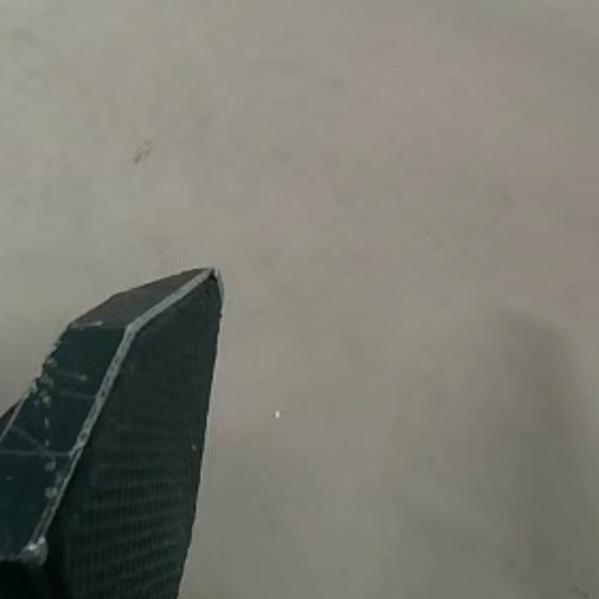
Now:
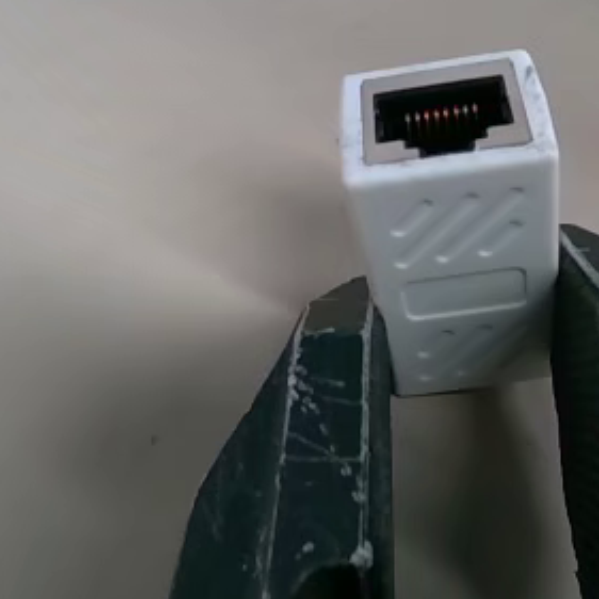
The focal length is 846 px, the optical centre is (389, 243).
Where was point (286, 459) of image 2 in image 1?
on the gripper
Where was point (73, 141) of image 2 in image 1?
out of view
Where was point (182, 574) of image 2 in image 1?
on the gripper
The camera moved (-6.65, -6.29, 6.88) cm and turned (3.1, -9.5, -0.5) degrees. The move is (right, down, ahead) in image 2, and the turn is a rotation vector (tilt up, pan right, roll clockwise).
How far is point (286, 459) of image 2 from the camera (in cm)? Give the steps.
Same point in image 1: it moves with the camera, so can't triangulate
Estimated depth ~ 6.4 cm
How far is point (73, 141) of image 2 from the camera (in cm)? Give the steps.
Same point in image 1: out of view, so can't triangulate
Estimated depth ~ 12.1 cm
